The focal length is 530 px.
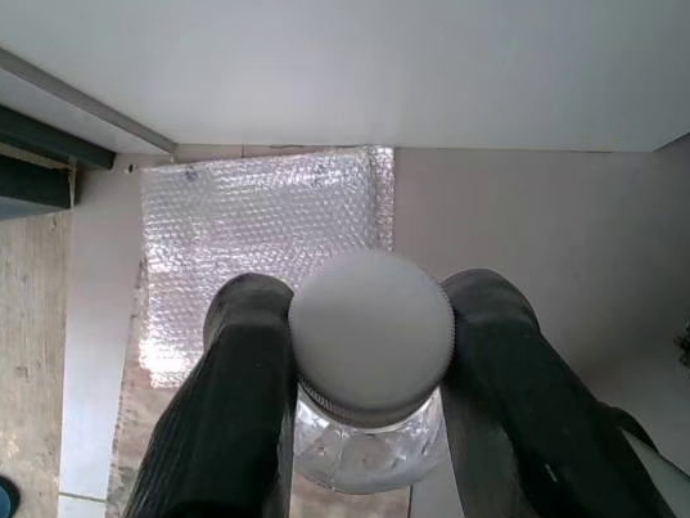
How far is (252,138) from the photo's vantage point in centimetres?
63.5

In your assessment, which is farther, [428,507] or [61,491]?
[61,491]

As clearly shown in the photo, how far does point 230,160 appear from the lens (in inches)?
26.02

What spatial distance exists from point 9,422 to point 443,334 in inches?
36.75

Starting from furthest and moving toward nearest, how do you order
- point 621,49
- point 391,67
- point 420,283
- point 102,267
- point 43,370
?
point 43,370 → point 102,267 → point 391,67 → point 621,49 → point 420,283

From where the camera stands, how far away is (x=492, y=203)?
614 mm

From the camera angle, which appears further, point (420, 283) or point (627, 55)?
point (627, 55)

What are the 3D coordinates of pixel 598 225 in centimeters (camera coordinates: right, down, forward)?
(28.6, -3.8, 59.9)

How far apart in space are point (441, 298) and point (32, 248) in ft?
2.830

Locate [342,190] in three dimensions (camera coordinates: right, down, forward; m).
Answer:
(-0.003, -0.082, 0.633)

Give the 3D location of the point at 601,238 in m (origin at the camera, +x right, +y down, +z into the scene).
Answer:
(0.291, -0.023, 0.598)

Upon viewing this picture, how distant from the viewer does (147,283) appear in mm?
681

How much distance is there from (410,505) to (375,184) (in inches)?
15.55

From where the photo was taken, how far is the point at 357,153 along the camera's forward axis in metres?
0.631

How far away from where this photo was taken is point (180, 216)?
0.669 meters

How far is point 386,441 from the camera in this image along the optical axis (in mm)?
102

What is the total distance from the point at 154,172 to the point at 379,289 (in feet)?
2.150

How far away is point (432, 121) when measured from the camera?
527 millimetres

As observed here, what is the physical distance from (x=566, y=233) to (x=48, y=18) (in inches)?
21.04

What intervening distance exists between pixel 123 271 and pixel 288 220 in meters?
0.241

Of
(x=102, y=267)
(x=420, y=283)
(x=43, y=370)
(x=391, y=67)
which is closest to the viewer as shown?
(x=420, y=283)

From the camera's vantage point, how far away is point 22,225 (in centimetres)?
79.0

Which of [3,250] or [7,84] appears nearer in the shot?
[7,84]
